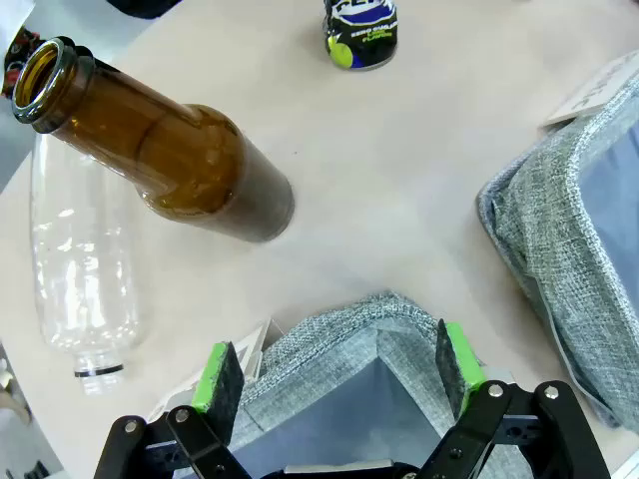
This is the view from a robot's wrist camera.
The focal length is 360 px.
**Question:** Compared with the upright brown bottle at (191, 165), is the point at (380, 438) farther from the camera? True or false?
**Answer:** true

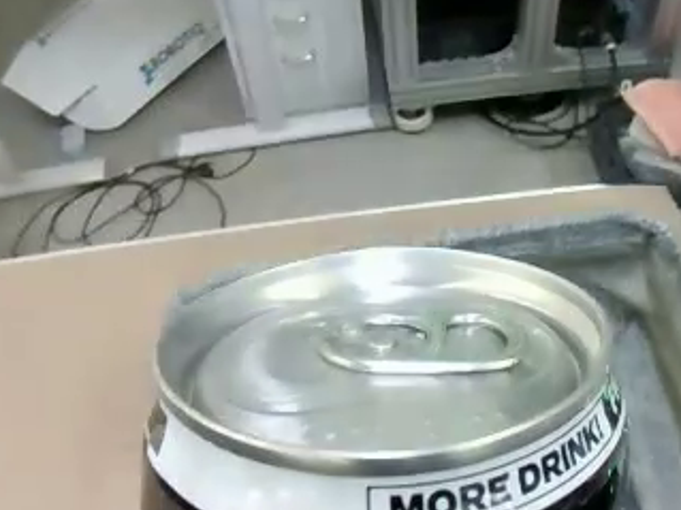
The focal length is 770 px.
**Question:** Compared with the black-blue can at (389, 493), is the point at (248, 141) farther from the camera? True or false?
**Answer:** true

